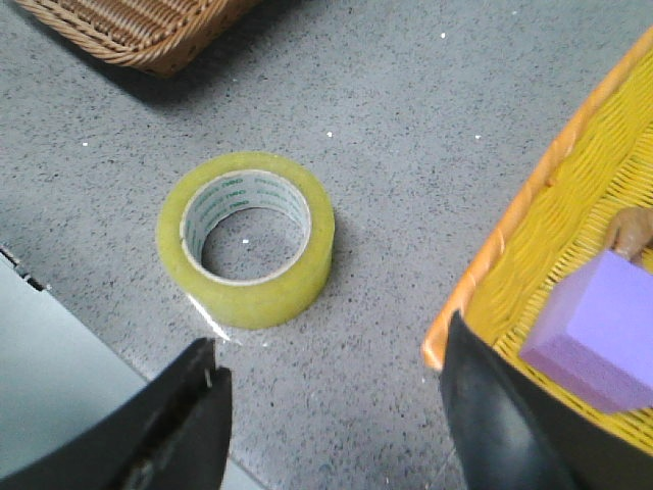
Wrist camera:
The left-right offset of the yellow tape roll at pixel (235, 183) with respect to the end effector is 0.065 m left.
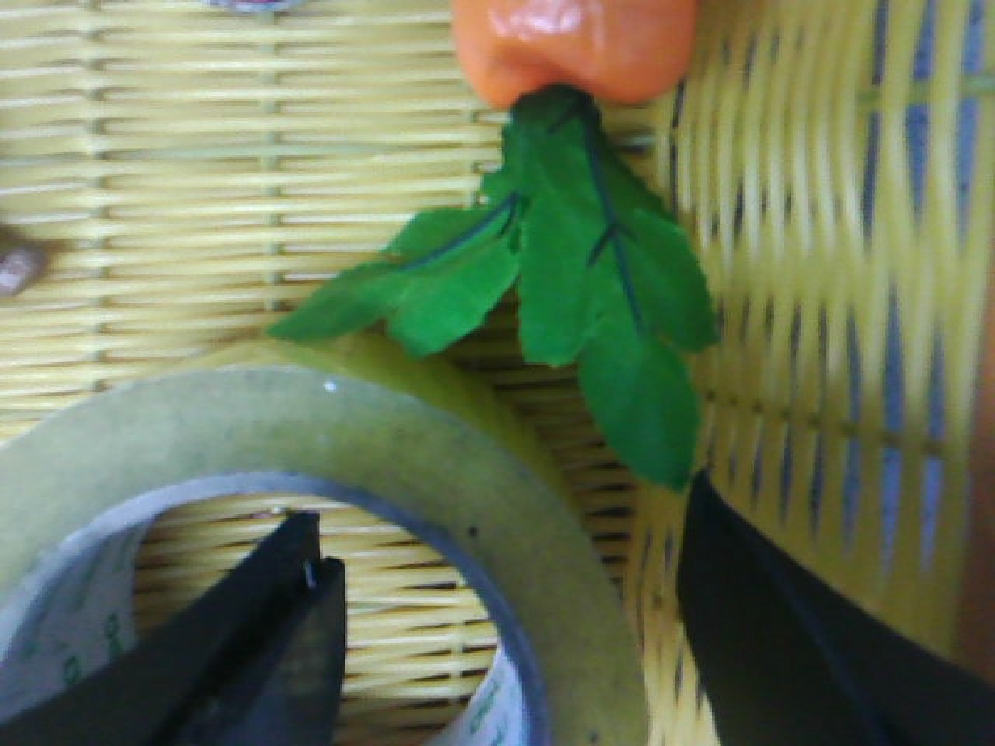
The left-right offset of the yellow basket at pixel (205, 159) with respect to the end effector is 0.060 m left.
